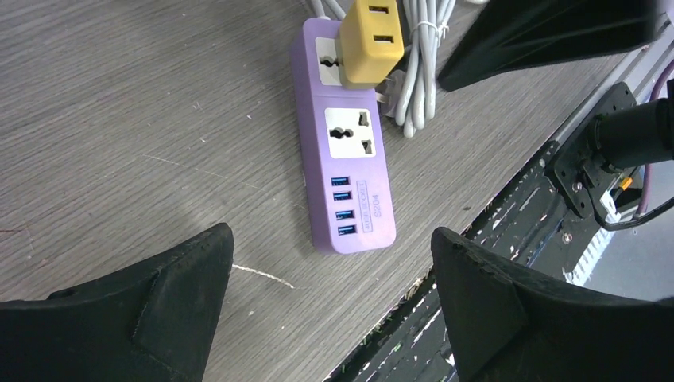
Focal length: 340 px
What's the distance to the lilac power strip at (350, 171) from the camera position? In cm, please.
I'd say 22.3 cm.
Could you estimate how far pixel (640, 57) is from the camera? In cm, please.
Pixel (640, 57) sits about 46.8 cm away.
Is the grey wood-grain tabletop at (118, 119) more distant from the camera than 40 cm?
nope
